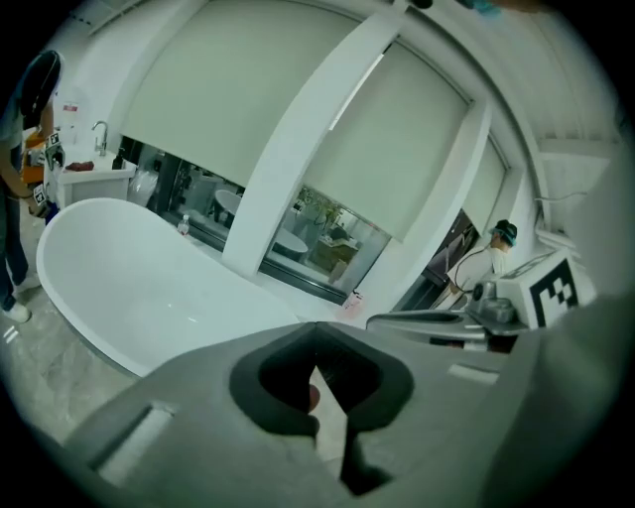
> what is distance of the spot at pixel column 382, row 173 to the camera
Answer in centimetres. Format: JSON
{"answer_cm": 80.4}
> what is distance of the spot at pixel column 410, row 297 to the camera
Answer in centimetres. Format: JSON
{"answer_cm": 137.8}
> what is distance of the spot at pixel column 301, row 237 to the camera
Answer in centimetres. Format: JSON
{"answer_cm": 127.7}
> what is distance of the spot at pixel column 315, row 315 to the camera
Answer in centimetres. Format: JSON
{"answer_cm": 98.4}
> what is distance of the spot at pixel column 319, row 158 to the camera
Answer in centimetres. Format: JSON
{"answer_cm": 75.6}
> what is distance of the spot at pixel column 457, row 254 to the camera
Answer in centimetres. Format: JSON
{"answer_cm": 91.1}
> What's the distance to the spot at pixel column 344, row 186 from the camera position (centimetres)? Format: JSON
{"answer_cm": 81.7}
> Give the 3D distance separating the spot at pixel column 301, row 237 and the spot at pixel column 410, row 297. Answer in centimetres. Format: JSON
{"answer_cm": 125.5}
